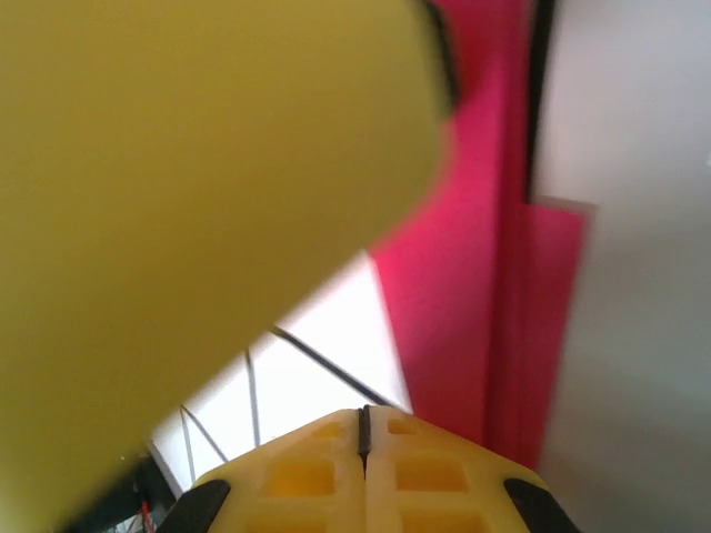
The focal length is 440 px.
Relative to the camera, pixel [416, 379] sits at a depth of 91 millimetres.
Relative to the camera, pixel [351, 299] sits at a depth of 108 millimetres.
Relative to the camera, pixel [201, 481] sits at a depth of 63 millimetres.
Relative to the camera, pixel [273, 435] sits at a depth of 167 millimetres.
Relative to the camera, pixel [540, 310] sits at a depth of 67 millimetres.
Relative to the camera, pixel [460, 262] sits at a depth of 75 millimetres.
